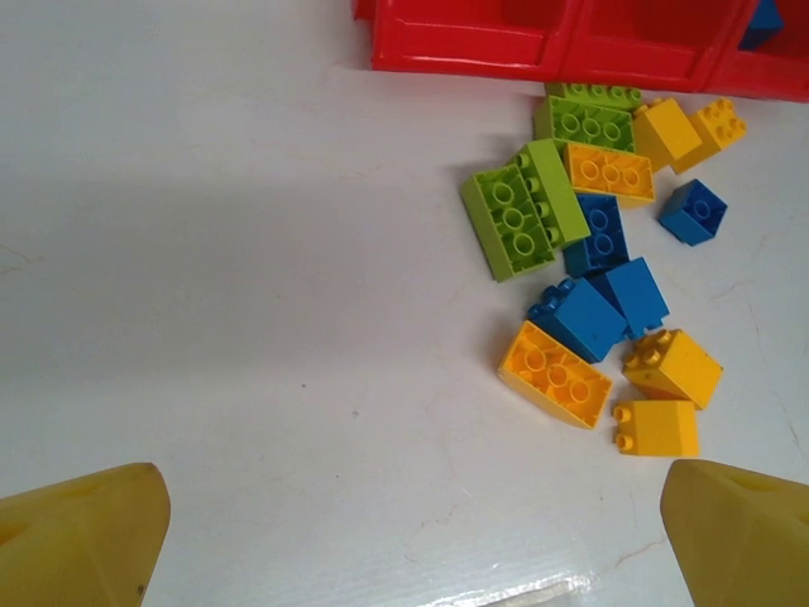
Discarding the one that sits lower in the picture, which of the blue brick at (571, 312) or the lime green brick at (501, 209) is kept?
the lime green brick
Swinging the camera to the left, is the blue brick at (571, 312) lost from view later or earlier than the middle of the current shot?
earlier
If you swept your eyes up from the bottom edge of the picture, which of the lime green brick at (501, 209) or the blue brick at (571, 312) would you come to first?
the blue brick
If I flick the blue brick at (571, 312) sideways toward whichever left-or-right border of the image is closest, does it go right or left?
right
